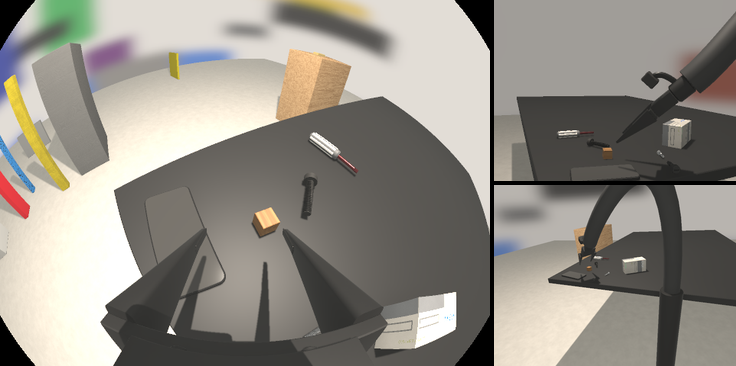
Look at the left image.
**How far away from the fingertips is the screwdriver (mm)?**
272

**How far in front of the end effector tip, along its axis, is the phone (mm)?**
53

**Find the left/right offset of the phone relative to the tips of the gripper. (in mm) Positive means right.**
-82

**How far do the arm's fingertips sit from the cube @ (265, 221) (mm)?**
62

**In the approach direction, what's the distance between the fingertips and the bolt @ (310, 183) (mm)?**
116

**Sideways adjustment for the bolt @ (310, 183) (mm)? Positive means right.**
100

